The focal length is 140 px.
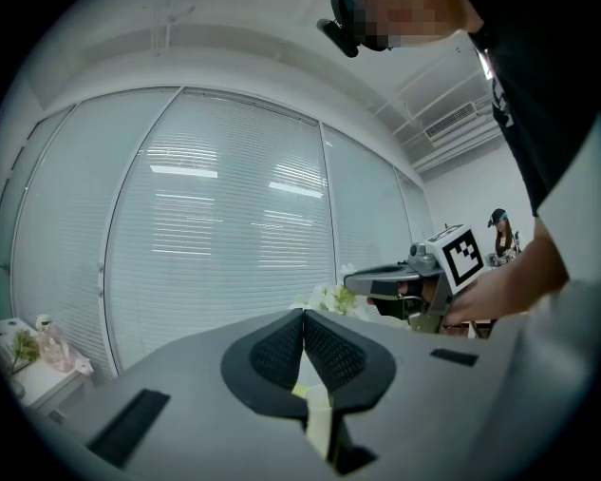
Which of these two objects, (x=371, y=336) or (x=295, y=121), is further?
(x=295, y=121)

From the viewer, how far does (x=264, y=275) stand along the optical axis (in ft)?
2.025

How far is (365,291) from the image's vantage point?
0.597 ft

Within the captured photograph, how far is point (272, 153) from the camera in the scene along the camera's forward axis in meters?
0.757

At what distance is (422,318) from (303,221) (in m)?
0.661

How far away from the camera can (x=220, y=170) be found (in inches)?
23.99

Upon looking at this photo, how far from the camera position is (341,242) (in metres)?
0.829

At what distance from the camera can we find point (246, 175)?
0.666 m

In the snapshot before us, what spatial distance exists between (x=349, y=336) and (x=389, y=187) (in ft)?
5.360

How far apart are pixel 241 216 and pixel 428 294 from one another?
2.202 feet

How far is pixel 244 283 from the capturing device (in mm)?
573

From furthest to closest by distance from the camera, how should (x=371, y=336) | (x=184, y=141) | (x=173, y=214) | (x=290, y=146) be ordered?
(x=290, y=146)
(x=184, y=141)
(x=173, y=214)
(x=371, y=336)

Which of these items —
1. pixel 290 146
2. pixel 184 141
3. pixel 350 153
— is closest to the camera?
pixel 184 141

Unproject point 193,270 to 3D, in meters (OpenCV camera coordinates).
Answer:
(-0.429, 0.121, 0.493)

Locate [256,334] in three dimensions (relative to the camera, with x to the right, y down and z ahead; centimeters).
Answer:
(-2.3, 5.0, 6.7)

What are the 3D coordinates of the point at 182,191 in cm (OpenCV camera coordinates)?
(-52.4, -21.6, 51.5)

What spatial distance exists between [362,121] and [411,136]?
4.148ft

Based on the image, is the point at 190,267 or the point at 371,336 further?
the point at 190,267

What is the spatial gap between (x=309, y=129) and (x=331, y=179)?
469 millimetres

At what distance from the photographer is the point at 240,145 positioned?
67.9cm

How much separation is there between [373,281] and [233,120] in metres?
1.082

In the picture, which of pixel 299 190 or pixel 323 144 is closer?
pixel 299 190

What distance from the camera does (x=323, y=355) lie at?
0.078 metres
